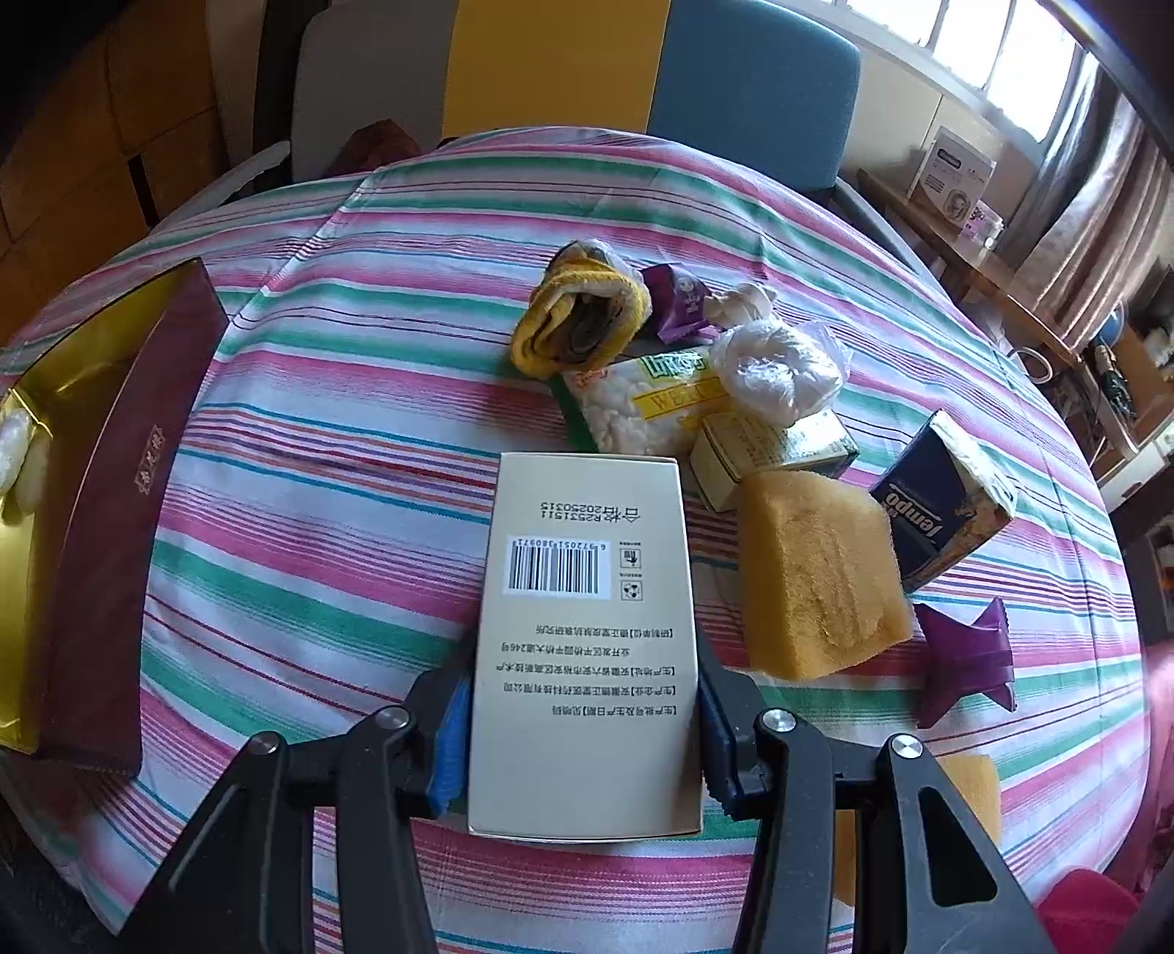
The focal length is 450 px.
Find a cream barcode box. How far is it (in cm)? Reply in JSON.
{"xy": [588, 639], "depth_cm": 9.8}
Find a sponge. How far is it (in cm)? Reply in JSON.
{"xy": [819, 573], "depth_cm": 13.2}
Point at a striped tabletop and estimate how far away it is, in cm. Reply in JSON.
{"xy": [331, 456], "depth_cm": 17.0}
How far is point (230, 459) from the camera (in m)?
0.159
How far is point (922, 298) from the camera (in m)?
0.318
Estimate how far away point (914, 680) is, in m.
0.152
